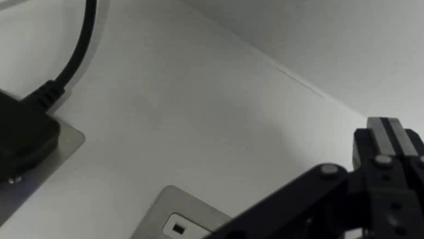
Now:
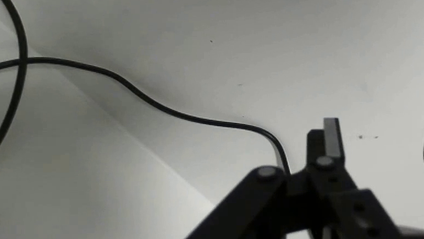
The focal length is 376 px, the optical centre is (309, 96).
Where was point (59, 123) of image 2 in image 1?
[159, 36]
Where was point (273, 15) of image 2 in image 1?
out of view
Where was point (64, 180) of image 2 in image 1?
[178, 102]
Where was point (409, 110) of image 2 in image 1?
out of view
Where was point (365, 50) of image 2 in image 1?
out of view
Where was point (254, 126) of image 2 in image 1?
out of view
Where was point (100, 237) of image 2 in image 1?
[242, 173]
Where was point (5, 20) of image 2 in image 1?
out of view
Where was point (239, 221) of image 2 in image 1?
on the gripper
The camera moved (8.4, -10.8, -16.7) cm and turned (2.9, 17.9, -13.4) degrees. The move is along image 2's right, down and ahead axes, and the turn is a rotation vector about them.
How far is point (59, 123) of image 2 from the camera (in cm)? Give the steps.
Match in image 1: (159, 36)
Lens distortion: small
Without the rotation = (159, 36) rotated by (-2.9, -17.9, 13.4) degrees = (22, -9)
Shift in y = -9 - 123 = -132 px
Pixels from centre = -9 - 96 = -105 px
Depth = (focal length · move down - pixels from centre · move ahead) / shift = (376 · (-10.8) - (-105) · (-16.7)) / (-132) = (-4060.8 - 1753.5) / (-132) = -5814.3 / (-132) = 44.0 cm
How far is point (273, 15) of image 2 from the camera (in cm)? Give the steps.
Match in image 1: out of view, so can't triangulate
Depth ≈ 38.7 cm
